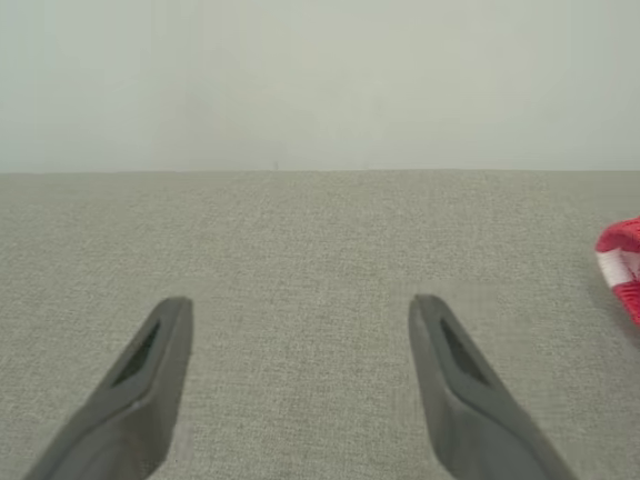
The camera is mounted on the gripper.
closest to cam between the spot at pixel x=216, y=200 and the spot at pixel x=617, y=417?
spot at pixel x=617, y=417
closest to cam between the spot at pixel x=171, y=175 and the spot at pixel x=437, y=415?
spot at pixel x=437, y=415
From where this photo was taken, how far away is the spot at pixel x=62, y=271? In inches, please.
12.8
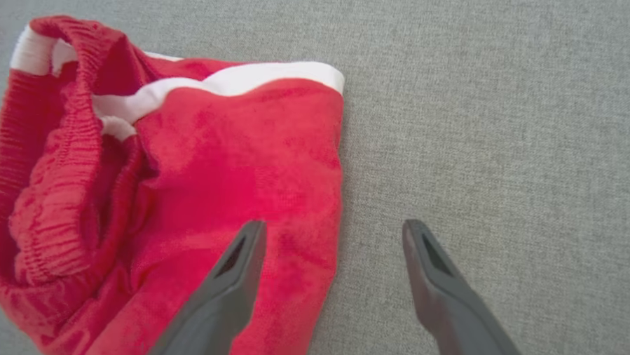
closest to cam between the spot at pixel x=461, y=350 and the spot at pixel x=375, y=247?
spot at pixel x=461, y=350
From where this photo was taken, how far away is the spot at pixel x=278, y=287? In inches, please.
5.0
